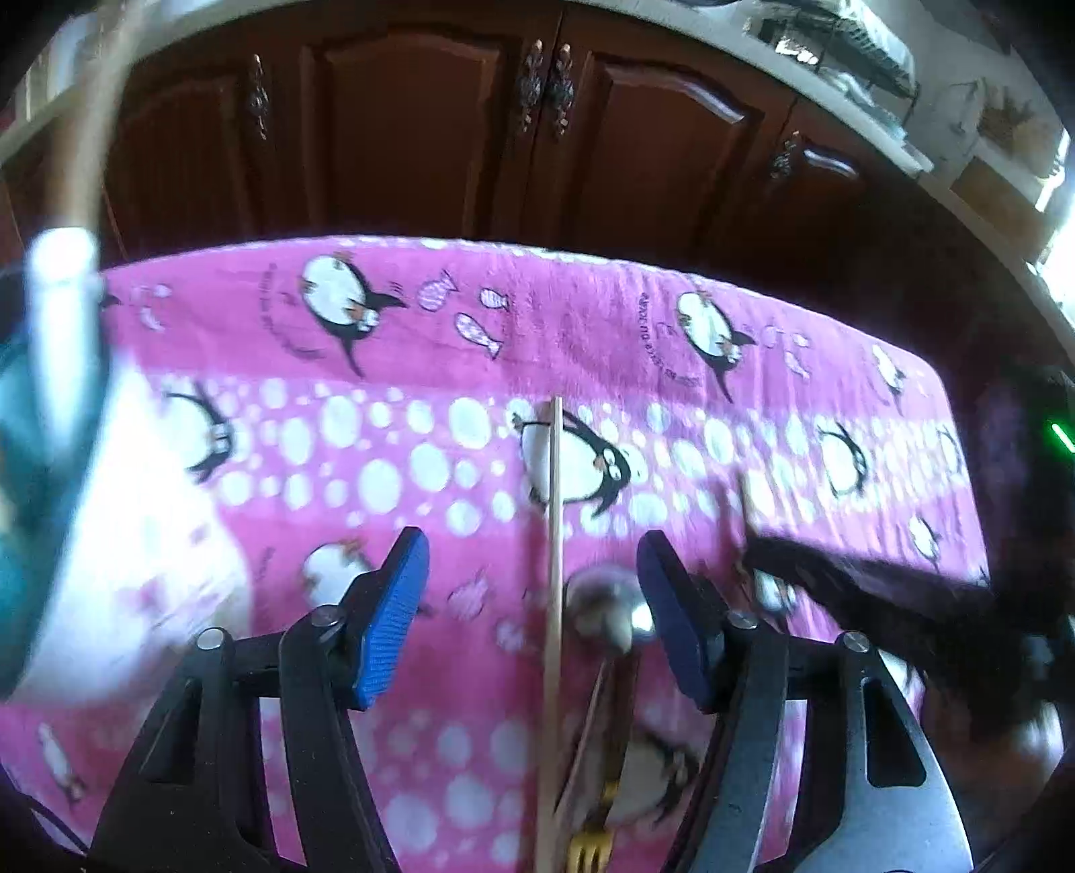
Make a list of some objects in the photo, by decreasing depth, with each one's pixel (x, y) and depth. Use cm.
1. brown wooden cabinet: [795, 230], 62.4 cm
2. brown wooden cabinet: [651, 140], 49.6 cm

